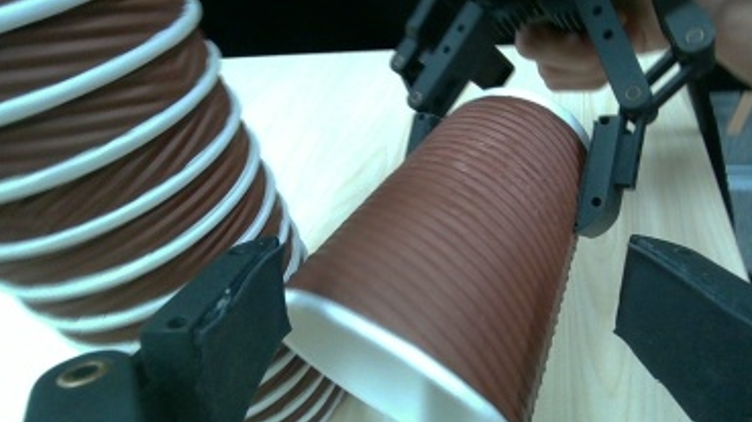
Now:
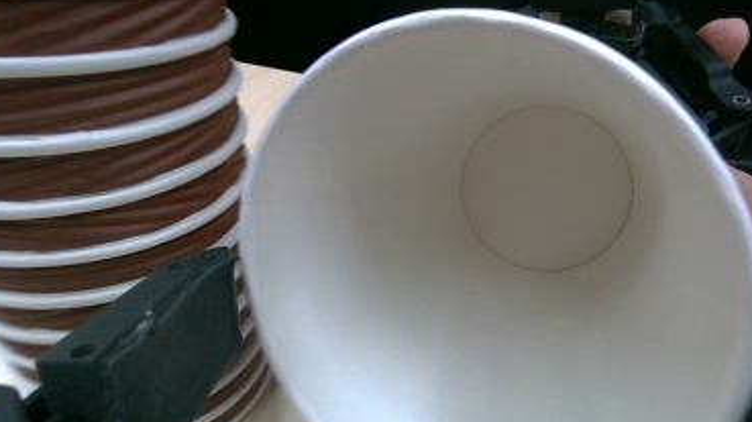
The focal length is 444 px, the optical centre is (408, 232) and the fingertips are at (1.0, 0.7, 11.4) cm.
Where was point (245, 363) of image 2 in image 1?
[316, 382]
